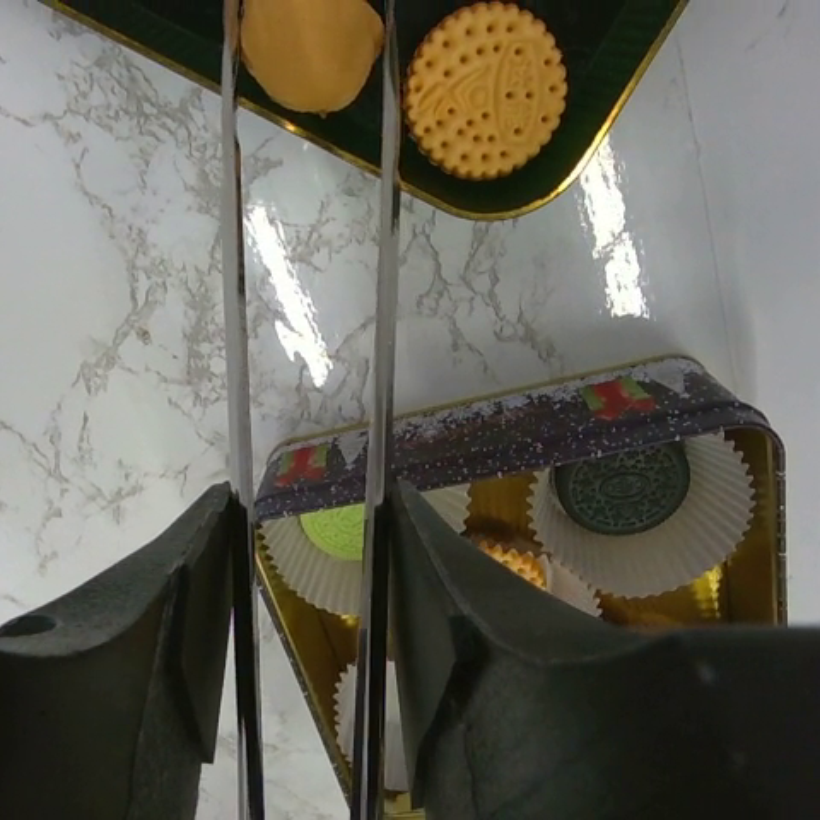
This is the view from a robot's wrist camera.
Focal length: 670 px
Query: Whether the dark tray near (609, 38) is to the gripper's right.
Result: Yes
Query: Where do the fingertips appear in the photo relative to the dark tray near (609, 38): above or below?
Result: Below
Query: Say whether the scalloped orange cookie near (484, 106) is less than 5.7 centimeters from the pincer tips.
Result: No
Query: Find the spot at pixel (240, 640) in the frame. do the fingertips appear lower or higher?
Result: Higher
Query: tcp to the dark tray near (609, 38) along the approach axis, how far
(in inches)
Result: 5.0
